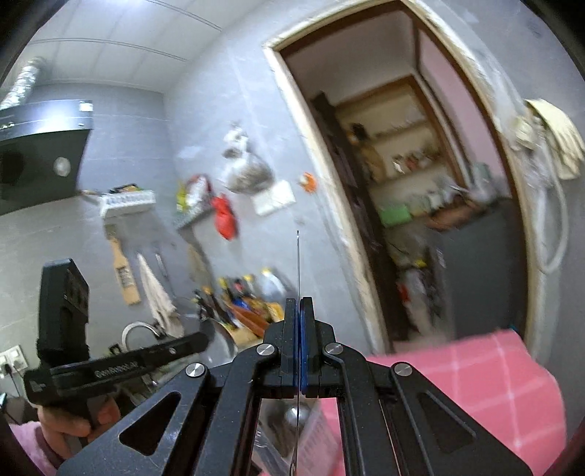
> please estimate depth for the surface at x=229, y=181
(in mm)
Approximately 815 millimetres.
> How far is the surface at x=237, y=233 from me, looking through this camera (mm)?
Approximately 977 millimetres.
> From the surface at x=355, y=194, how far is the surface at x=229, y=181 (mm)?
Approximately 952 millimetres.
> Which of the surface at x=242, y=327 and the surface at x=355, y=194 is at the greater distance from the camera?
The surface at x=355, y=194.
> For this photo, is the surface at x=105, y=207 or the surface at x=158, y=301 closer to the camera?
The surface at x=105, y=207.
> What depth would a depth sensor at the camera report for the surface at x=277, y=191 (mm)?
Approximately 834 millimetres.
> Could you work out the distance between the surface at x=277, y=191 and the surface at x=158, y=301 (mm)?
Approximately 665 millimetres.
